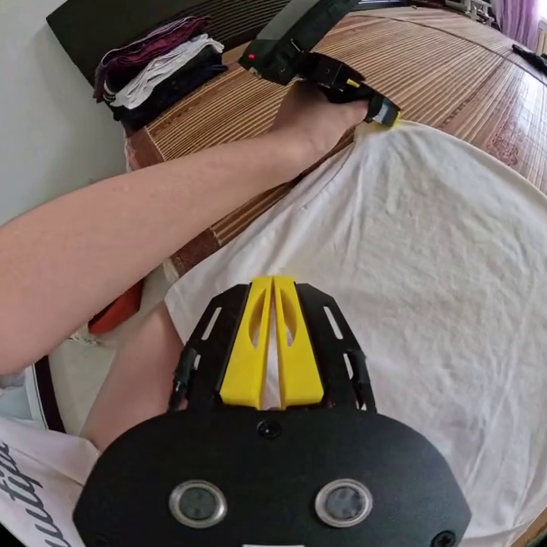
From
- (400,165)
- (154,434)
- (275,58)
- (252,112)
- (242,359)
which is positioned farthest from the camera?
(252,112)

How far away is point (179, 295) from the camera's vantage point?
0.277 metres

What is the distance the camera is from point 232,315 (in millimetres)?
91

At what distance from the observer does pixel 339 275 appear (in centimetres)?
22.7

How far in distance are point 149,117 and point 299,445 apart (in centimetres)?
78.6

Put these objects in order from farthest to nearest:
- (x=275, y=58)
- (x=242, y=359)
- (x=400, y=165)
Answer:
1. (x=400, y=165)
2. (x=275, y=58)
3. (x=242, y=359)

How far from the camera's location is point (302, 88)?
22.1 centimetres

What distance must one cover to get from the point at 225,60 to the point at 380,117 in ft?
2.518

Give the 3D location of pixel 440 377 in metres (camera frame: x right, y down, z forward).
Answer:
(0.153, 0.099, 0.161)

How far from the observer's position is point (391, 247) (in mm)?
220

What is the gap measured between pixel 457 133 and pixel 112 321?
5.338 ft

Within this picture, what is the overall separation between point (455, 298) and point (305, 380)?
0.206 m

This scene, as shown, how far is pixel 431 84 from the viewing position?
12.02 inches

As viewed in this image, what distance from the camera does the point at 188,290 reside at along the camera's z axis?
0.275 meters

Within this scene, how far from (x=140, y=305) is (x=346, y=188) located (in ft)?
4.265

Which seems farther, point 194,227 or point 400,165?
point 400,165

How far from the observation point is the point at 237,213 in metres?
0.300

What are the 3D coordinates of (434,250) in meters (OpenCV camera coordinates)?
(0.173, -0.021, 0.202)

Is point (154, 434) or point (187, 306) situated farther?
point (187, 306)

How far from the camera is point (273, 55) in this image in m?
0.146

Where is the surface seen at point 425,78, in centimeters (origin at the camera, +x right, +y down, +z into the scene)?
(35.5, -43.7, 31.4)

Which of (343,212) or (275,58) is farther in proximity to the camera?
(343,212)

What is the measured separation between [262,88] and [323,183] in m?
0.364
